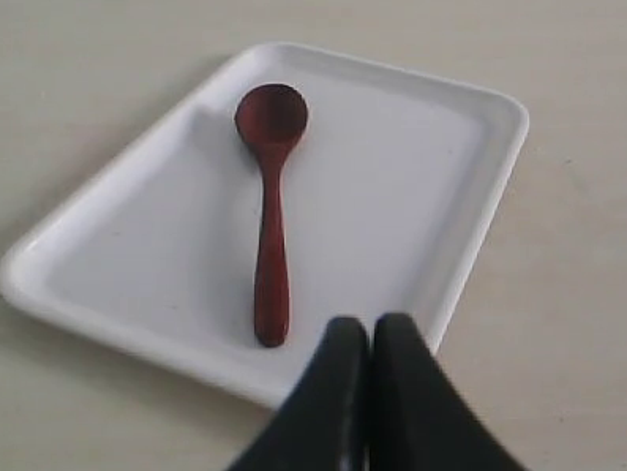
Input: closer one? the spot at [545, 383] / the spot at [417, 209]
Output: The spot at [545, 383]
Input: Tell me the distance between the camera and the spot at [441, 98].
Output: Around 19.1 inches
Input: The spot at [441, 98] and the spot at [473, 158]: distance?
Output: Around 2.4 inches
Input: What's the depth to the spot at [78, 388]?
Output: Around 13.0 inches
Input: Which of these is closer to the viewer: the spot at [412, 449] or the spot at [473, 158]?
Output: The spot at [412, 449]
